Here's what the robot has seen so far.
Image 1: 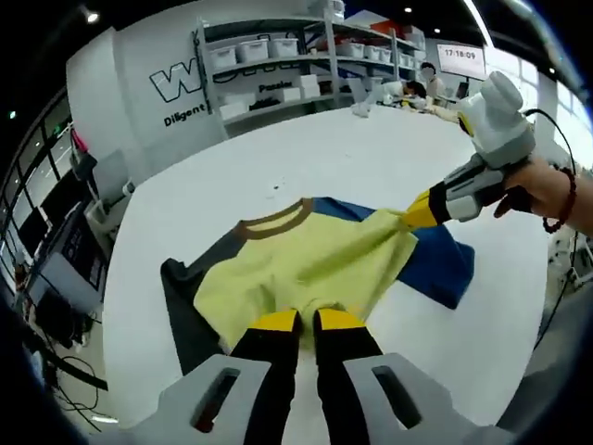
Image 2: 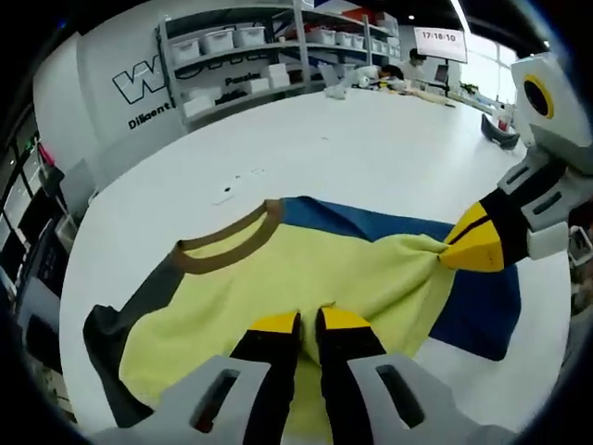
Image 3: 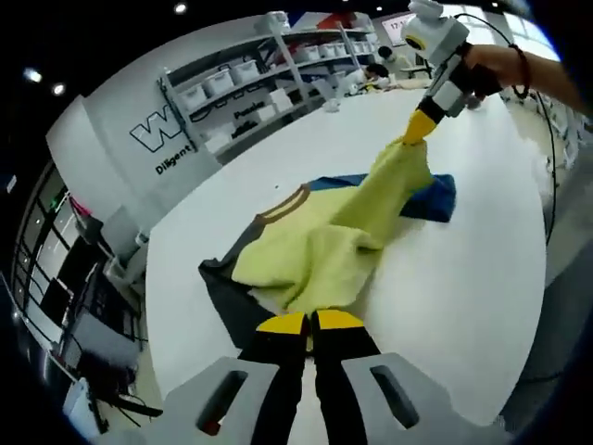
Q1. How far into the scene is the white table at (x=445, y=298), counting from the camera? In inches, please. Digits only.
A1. 6.4

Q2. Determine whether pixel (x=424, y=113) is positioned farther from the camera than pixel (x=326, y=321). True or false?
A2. true

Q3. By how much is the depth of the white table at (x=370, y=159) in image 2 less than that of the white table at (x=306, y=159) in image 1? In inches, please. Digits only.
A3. 8.8

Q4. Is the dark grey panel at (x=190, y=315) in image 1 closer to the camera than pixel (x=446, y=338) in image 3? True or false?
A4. false

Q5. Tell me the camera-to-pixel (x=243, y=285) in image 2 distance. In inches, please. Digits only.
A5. 6.4

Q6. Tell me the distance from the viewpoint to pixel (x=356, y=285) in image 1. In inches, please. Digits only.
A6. 7.9

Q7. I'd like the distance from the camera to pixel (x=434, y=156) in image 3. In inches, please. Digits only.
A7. 13.7

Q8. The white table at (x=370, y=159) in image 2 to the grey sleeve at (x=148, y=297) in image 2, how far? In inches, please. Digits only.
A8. 14.8

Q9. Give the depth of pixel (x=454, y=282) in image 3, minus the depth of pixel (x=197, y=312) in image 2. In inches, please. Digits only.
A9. 1.1

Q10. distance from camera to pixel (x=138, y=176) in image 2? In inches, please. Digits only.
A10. 17.6

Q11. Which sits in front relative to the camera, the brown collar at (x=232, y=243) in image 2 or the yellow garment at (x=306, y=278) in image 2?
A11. yellow garment

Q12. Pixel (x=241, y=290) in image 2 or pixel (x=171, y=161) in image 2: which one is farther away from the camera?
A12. pixel (x=171, y=161) in image 2

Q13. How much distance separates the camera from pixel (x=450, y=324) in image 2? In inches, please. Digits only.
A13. 4.3

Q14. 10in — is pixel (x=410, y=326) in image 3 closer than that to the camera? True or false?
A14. true

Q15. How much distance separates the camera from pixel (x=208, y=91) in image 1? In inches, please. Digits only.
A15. 69.8

